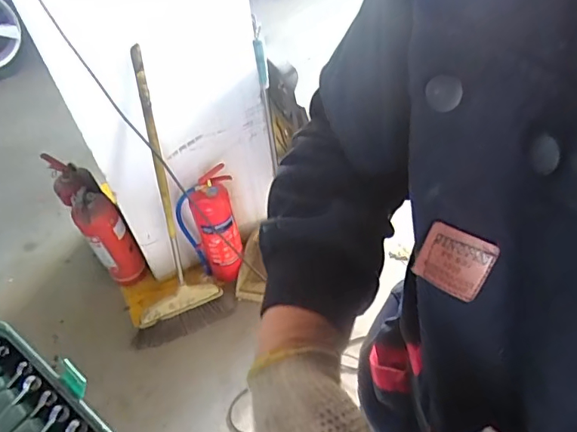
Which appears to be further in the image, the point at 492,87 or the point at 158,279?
the point at 158,279

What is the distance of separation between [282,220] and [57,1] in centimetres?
64.2

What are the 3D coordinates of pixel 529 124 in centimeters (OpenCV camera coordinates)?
(11.0, -4.2, 22.8)

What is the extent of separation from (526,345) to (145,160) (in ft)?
4.046

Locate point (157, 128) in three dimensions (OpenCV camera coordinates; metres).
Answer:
(-0.351, -0.235, 1.334)

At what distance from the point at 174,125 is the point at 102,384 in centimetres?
91.9

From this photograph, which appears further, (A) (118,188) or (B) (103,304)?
(B) (103,304)

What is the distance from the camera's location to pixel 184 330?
1656 millimetres

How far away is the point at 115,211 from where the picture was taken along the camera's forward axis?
161.1 centimetres

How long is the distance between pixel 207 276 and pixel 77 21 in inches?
42.36

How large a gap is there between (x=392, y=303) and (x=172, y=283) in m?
1.402

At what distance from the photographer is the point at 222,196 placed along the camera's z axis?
155.0 centimetres

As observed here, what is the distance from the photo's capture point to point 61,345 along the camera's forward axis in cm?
163.7

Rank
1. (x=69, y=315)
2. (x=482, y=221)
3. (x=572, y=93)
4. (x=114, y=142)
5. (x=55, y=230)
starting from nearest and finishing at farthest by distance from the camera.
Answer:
(x=572, y=93), (x=482, y=221), (x=114, y=142), (x=69, y=315), (x=55, y=230)

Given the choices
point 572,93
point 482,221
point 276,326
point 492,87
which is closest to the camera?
point 572,93

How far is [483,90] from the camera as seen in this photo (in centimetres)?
23.1

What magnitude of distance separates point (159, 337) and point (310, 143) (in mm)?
1345

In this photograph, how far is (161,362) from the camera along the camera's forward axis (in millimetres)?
1761

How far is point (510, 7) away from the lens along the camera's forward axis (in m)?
0.218

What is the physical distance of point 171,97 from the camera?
4.350 ft

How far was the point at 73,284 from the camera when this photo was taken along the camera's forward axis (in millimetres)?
1835

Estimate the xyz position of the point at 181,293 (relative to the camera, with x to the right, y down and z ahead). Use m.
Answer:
(-0.347, 0.252, 1.620)

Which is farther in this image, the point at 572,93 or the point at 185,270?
the point at 185,270
